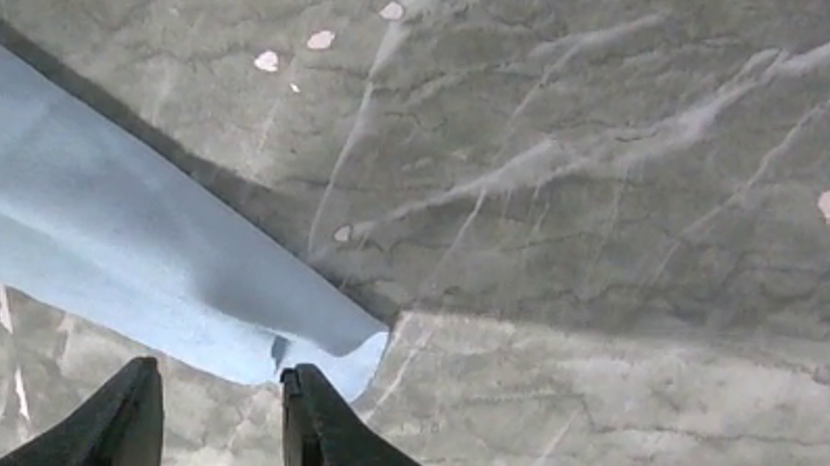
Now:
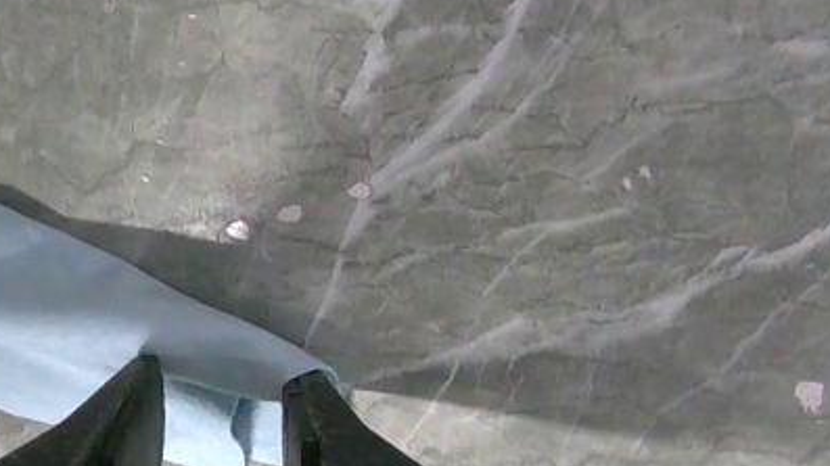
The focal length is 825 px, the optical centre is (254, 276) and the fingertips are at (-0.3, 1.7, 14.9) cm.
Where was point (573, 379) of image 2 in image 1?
[599, 202]
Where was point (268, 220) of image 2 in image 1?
[298, 49]
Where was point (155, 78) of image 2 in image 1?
out of view
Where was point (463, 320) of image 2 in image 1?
[490, 146]
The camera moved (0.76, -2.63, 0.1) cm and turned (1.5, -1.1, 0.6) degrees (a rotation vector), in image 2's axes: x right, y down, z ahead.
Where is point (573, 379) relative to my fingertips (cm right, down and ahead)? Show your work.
Match in image 1: (599, 202)
Lens distortion: small
Without the rotation = (599, 202) rotated by (-1.5, 1.1, -0.6) degrees = (616, 219)
Parallax in y = 219 - 379 = -160 px
Pixels from centre = 219 - 276 = -57 px
Depth = (focal length * move down - pixels from centre * move ahead) / parallax = (825 * (-2.63) - (-57) * 0.1) / (-160) = (-2169.75 - (-5.7)) / (-160) = -2164.05 / (-160) = 13.5 cm
Right of the camera = (x - centre x) * depth / focal length = (573 - 254) * 13.5 / 825 = 5.2 cm
Down from the camera = (y - centre y) * depth / focal length = (379 - 276) * 13.5 / 825 = 1.7 cm
From the fingertips = (right, down, depth) - fingertips = (5.2, 1.7, 13.5) - (-0.3, 1.7, 14.9) = (5.5, 0.0, -1.4) cm
If I closed now, would that point be between the fingertips? no
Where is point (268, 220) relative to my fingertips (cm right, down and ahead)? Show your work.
Match in image 1: (298, 49)
Lens distortion: small
Without the rotation = (298, 49) rotated by (-1.5, 1.1, -0.6) degrees = (311, 71)
Parallax in y = 71 - 220 = -149 px
Pixels from centre = 71 - 276 = -205 px
Depth = (focal length * move down - pixels from centre * move ahead) / parallax = (825 * (-2.63) - (-205) * 0.1) / (-149) = (-2169.75 - (-20.5)) / (-149) = -2149.25 / (-149) = 14.4 cm
Right of the camera = (x - centre x) * depth / focal length = (268 - 254) * 14.4 / 825 = 0.2 cm
Down from the camera = (y - centre y) * depth / focal length = (220 - 276) * 14.4 / 825 = -1.0 cm
From the fingertips = (right, down, depth) - fingertips = (0.2, -1.0, 14.4) - (-0.3, 1.7, 14.9) = (0.5, -2.7, -0.5) cm
If I closed now, would that point be between the fingertips? no
